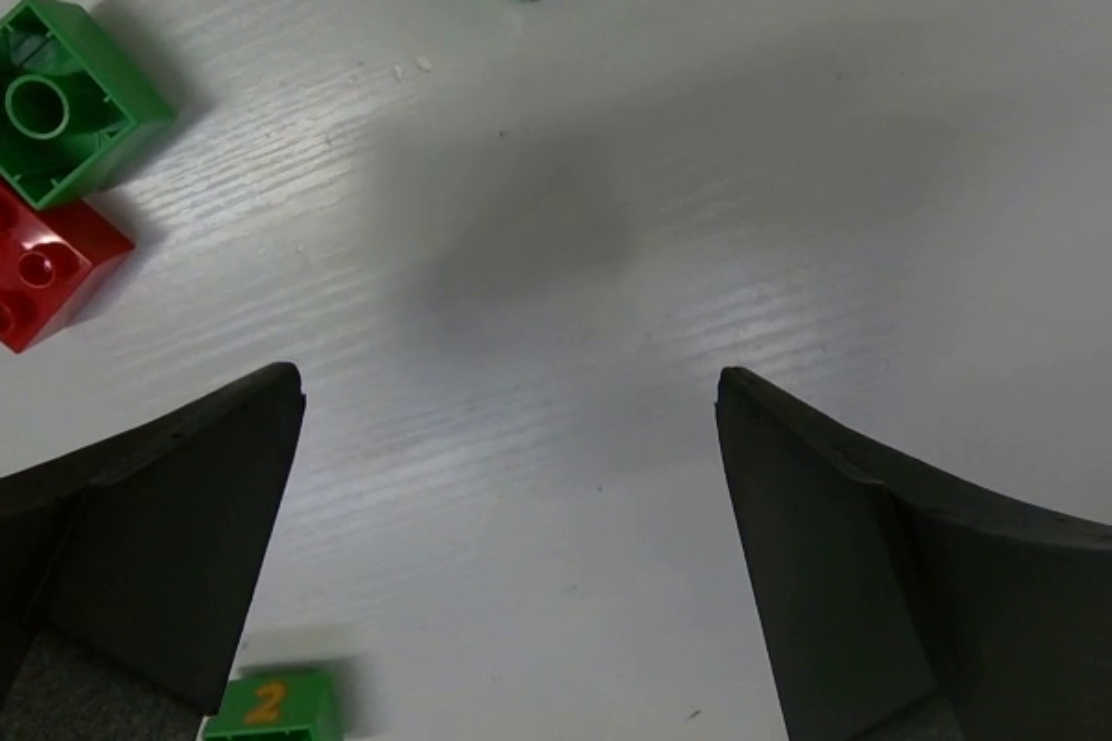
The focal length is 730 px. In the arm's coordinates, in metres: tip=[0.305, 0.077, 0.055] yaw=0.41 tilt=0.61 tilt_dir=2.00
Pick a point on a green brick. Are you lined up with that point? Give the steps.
Green brick: at (45, 95)
Going straight down, the gripper lands at: (515, 321)
Gap right in the image ≈ -0.100 m
Gap up in the image ≈ 0.058 m
Image right, in the arm's axes = (cos(yaw), sin(yaw)) = (cos(0.41), sin(0.41)) = (0.917, 0.399)
Image up, in the arm's axes = (-sin(yaw), cos(yaw)) = (-0.399, 0.917)
Move = gap right × image right + gap up × image up = -0.100 × (0.917, 0.399) + 0.058 × (-0.399, 0.917) = (-0.115, 0.013) m
Target = tip + move = (0.305, 0.077) + (-0.115, 0.013) = (0.190, 0.090) m
Length of the move = √((-0.115)² + 0.013²) = 0.116 m
Lined up (within 0.02 m)? 0.116 ≥ 0.02, so no
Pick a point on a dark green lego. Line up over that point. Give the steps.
Dark green lego: at (277, 704)
Going straight down, the gripper lands at: (515, 321)
Gap right in the image ≈ -0.067 m
Gap up in the image ≈ -0.109 m
Image right, in the arm's axes = (cos(yaw), sin(yaw)) = (cos(0.41), sin(0.41)) = (0.917, 0.399)
Image up, in the arm's axes = (-sin(yaw), cos(yaw)) = (-0.399, 0.917)
Move = gap right × image right + gap up × image up = -0.067 × (0.917, 0.399) + (-0.109) × (-0.399, 0.917) = (-0.018, -0.127) m
Target = tip + move = (0.305, 0.077) + (-0.018, -0.127) = (0.287, -0.050) m
Length of the move = √((-0.018)² + (-0.127)²) = 0.128 m
Lined up to begin with (within 0.02 m)? 0.128 ≥ 0.02, so no
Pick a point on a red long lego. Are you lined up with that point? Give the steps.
Red long lego: at (17, 268)
Going straight down, the gripper lands at: (515, 321)
Gap right in the image ≈ -0.110 m
Gap up in the image ≈ 0.021 m
Image right, in the arm's axes = (cos(yaw), sin(yaw)) = (cos(0.41), sin(0.41)) = (0.917, 0.399)
Image up, in the arm's axes = (-sin(yaw), cos(yaw)) = (-0.399, 0.917)
Move = gap right × image right + gap up × image up = -0.110 × (0.917, 0.399) + 0.021 × (-0.399, 0.917) = (-0.109, -0.025) m
Target = tip + move = (0.305, 0.077) + (-0.109, -0.025) = (0.196, 0.052) m
Length of the move = √((-0.109)² + (-0.025)²) = 0.112 m
Lined up (within 0.02 m)? 0.112 ≥ 0.02, so no
